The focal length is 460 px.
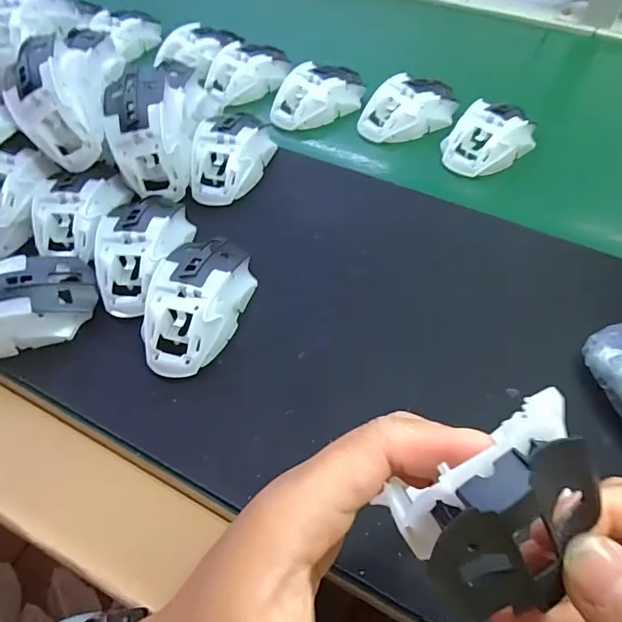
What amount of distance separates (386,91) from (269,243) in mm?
223

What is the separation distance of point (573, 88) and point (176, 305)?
677 millimetres

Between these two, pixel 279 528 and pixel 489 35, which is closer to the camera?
pixel 279 528

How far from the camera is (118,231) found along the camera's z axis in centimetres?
35.3

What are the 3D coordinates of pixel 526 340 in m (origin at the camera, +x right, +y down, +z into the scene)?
(0.165, 0.023, 0.352)

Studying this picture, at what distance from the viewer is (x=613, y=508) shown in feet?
0.46

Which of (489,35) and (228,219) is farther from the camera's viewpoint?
(489,35)

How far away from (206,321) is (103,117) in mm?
210

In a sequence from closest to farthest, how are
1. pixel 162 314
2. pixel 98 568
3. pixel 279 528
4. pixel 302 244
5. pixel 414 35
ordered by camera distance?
pixel 279 528, pixel 98 568, pixel 162 314, pixel 302 244, pixel 414 35

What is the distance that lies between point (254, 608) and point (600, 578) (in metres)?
0.09

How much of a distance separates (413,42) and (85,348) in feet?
2.26

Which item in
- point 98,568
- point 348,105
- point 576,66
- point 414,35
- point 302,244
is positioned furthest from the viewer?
point 414,35

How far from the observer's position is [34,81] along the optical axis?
14.22 inches

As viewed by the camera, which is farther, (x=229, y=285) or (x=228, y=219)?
(x=228, y=219)

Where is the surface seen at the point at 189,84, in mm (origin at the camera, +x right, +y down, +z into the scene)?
(-114, -212, 430)

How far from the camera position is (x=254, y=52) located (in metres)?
0.52

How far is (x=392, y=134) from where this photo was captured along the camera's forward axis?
0.47m

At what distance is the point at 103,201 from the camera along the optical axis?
38.7 centimetres

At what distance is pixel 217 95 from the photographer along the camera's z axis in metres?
0.51

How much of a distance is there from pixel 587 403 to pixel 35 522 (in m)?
0.32

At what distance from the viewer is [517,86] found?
72.0 cm

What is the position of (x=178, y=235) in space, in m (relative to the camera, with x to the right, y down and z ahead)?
(-0.108, -0.062, 0.374)

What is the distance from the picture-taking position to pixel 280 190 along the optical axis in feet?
1.38
